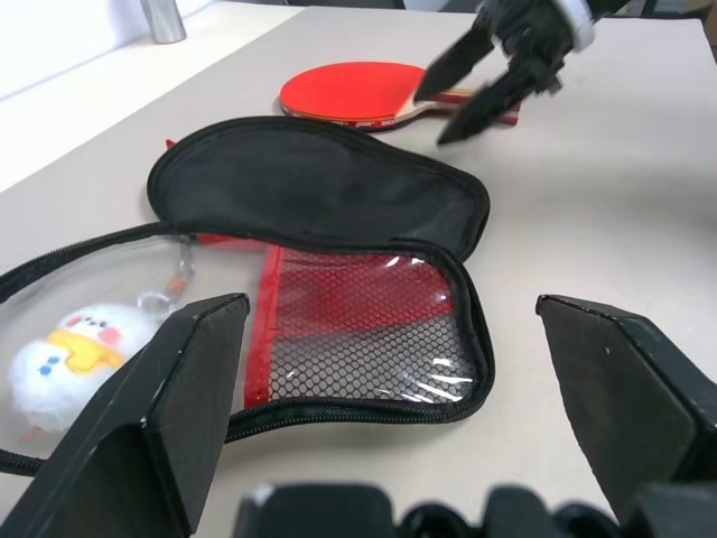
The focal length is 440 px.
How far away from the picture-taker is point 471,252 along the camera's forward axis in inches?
11.30

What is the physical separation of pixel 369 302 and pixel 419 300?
29 mm

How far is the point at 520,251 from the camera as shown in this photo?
28.7 centimetres

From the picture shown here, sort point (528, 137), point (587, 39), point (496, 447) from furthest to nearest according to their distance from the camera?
point (528, 137)
point (587, 39)
point (496, 447)

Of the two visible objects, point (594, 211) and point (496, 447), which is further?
point (594, 211)

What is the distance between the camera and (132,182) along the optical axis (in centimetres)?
36.9

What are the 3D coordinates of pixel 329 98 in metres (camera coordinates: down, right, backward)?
(-0.178, -0.030, -0.455)

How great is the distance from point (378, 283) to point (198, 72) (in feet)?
1.494

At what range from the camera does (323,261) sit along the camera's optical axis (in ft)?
0.901

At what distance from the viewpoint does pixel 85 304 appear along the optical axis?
0.266 metres

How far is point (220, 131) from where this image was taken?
1.362ft

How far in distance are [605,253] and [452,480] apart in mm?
183

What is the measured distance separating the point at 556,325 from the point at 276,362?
6.00 inches

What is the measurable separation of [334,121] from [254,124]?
77 millimetres

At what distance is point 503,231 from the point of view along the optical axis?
0.994 feet

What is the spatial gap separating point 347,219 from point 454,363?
0.448 ft

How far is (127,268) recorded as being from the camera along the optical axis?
11.34 inches

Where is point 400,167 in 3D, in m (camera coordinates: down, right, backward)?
(-0.085, 0.034, -0.364)

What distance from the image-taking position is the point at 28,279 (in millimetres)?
267

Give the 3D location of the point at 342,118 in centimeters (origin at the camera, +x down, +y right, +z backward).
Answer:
(-14.5, -1.6, -42.0)

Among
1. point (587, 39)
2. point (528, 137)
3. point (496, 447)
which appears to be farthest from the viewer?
point (528, 137)

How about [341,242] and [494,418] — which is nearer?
[494,418]
